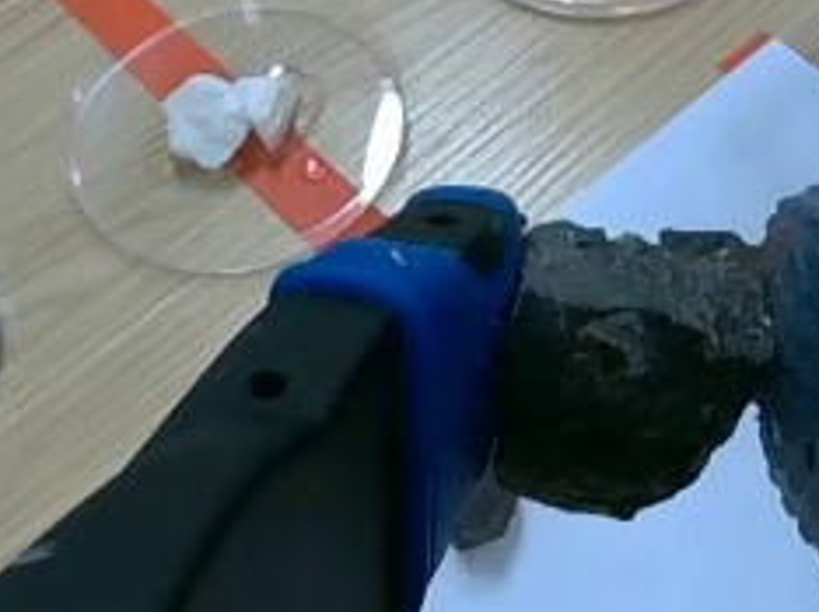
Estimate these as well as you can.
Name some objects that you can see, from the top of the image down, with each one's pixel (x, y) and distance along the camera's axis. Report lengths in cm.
white chunk: [267, 103]; 35.0 cm
white chunk: [208, 124]; 34.6 cm

